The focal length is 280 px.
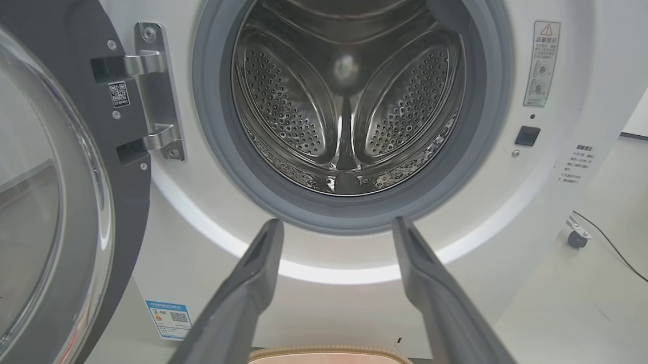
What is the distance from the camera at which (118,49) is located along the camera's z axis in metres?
0.236

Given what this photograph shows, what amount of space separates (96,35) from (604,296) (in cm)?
116.2

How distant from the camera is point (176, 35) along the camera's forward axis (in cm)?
26.3

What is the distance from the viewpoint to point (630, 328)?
0.612 m

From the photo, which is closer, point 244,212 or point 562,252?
point 244,212

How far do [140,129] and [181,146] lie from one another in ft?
0.201

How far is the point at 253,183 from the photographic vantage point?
0.370 meters

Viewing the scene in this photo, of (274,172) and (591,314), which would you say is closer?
(274,172)

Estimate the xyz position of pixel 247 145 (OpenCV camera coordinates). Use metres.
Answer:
(-0.094, -0.045, 0.350)

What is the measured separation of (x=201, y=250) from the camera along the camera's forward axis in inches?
15.66

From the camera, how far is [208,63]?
0.273 metres

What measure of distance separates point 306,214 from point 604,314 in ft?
2.792

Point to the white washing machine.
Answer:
(590, 63)

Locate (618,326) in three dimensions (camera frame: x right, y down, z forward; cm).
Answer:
(73.9, 36.3, 61.5)

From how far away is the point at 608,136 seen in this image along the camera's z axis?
0.276 m

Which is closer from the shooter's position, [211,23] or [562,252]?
[211,23]

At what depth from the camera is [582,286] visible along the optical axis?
73.0 centimetres

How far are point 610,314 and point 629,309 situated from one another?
3.32 inches
